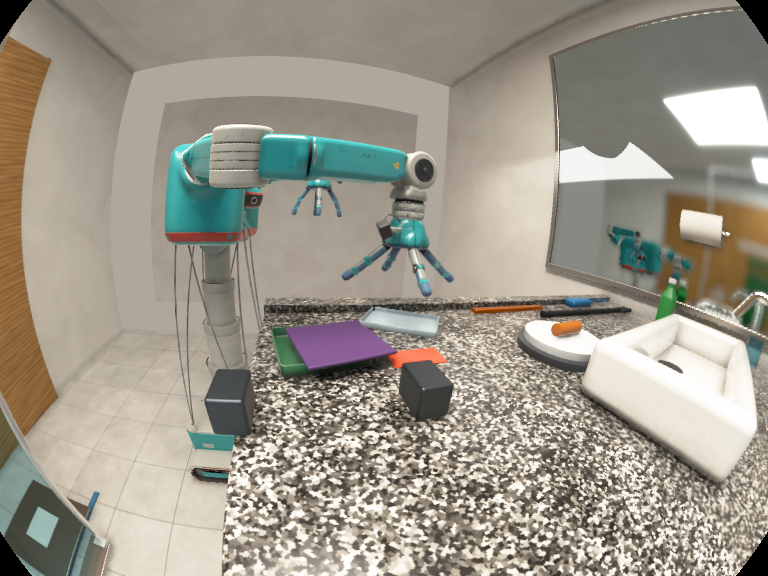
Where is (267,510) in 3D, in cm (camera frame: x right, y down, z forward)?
(-8.6, 16.5, 14.3)

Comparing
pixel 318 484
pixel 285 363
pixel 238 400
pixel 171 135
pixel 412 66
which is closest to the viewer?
pixel 318 484

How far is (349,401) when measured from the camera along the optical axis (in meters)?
0.297

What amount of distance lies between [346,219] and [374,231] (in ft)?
1.280

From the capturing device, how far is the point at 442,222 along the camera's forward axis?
2.477 metres

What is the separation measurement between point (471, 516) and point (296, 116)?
3609 millimetres

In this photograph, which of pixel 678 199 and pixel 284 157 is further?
pixel 678 199

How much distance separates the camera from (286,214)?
119.55 inches

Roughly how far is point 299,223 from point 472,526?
329.8cm

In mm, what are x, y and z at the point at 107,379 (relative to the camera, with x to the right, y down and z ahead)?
(-1958, 648, 1151)

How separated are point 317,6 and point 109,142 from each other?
203.5 cm

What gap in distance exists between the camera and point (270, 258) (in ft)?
10.194

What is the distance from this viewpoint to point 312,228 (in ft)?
10.417

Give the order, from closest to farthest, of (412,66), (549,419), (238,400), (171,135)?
(238,400) → (549,419) → (412,66) → (171,135)

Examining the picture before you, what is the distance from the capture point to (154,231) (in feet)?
8.292

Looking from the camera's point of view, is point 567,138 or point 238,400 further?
point 567,138

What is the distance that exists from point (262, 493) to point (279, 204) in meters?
3.253

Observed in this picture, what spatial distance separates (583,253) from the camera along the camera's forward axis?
42.64 inches

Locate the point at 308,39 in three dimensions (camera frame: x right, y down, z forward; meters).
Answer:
(-0.591, -1.945, 1.463)

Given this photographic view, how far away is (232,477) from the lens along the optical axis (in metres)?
0.164

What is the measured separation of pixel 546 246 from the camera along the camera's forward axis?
53.01 inches

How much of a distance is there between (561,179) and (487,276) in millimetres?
883
